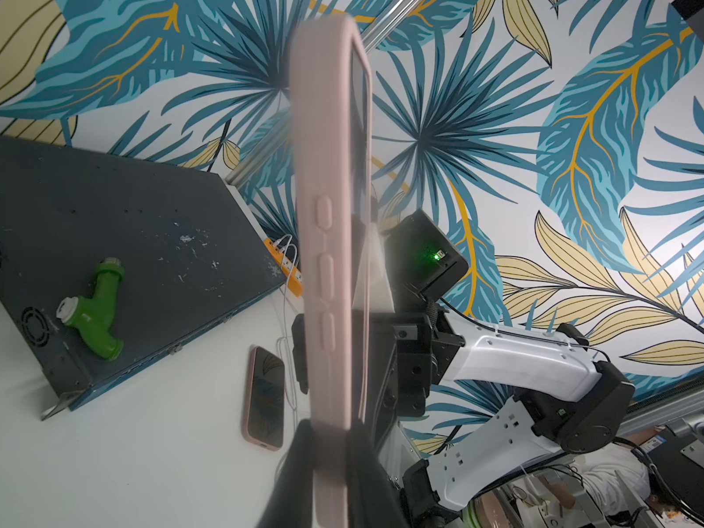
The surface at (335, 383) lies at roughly 3.0 inches from the camera.
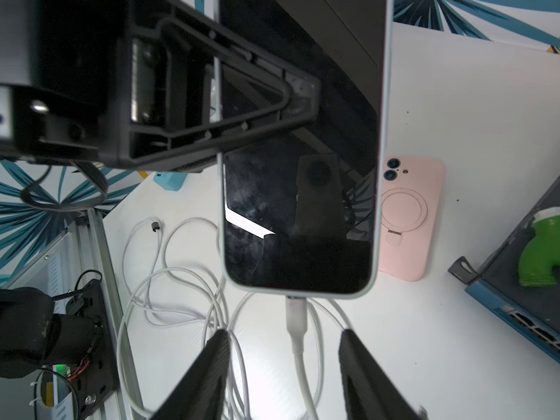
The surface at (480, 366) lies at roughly 8.5 inches from the camera.
